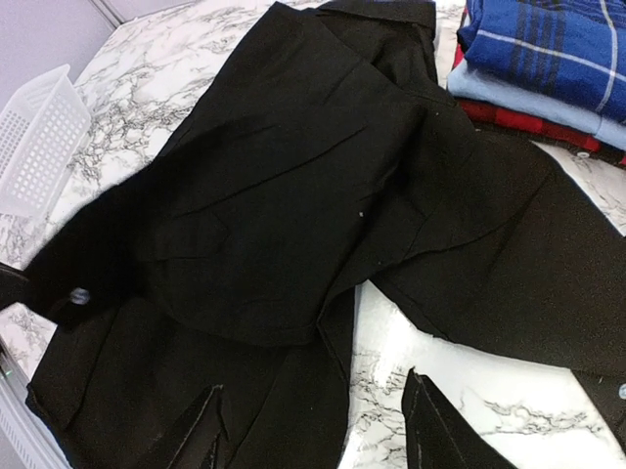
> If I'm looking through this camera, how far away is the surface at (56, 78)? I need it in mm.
408mm
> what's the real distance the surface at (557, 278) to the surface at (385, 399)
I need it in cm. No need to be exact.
15cm
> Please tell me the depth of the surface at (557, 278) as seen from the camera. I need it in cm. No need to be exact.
19cm
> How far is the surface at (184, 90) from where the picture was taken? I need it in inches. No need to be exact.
16in
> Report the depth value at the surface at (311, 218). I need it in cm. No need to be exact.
23cm
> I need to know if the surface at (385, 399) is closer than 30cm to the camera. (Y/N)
Y
